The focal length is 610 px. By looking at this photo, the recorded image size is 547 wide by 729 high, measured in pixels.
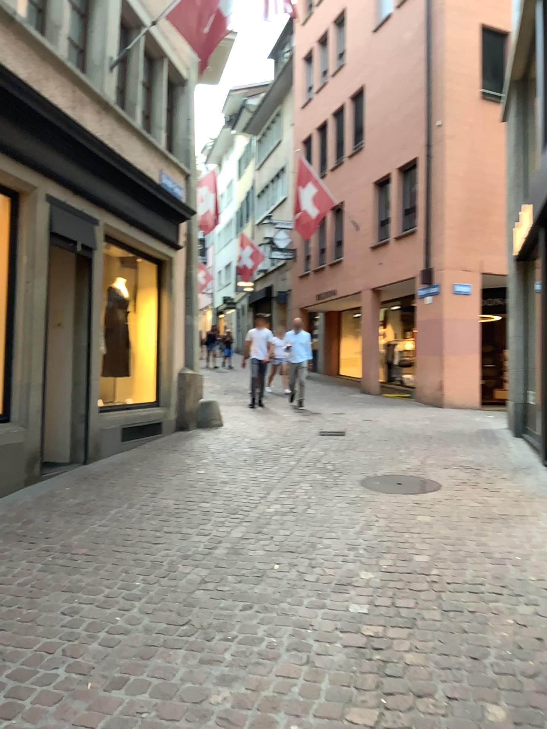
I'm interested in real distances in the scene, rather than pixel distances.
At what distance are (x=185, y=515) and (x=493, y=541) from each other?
2.13 metres

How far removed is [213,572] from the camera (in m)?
3.39

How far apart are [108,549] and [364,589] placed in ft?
5.23

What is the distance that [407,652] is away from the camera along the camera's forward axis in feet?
8.19

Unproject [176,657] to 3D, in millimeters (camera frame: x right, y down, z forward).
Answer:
(-391, 1230, 2482)

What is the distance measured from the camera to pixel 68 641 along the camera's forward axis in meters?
2.62

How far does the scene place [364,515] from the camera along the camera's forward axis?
4414 millimetres

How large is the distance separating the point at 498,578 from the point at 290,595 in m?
1.12

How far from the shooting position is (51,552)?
3.65m

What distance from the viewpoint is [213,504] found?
4773 mm

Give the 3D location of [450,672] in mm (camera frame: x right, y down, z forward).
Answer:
(687, 1220, 2350)

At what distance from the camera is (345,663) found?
95.4 inches

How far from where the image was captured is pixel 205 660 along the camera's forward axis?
96.9 inches

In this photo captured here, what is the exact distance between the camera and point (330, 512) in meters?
4.51

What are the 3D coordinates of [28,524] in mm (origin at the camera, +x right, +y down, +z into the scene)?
(-1673, 1149, 4172)
